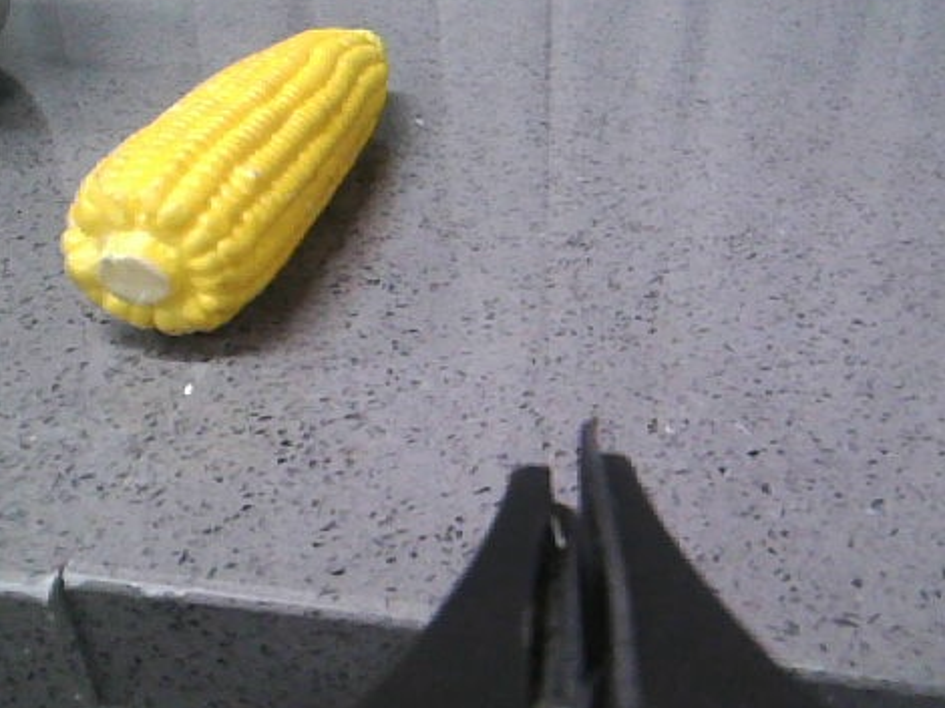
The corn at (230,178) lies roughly 166 millimeters from the fingertips.
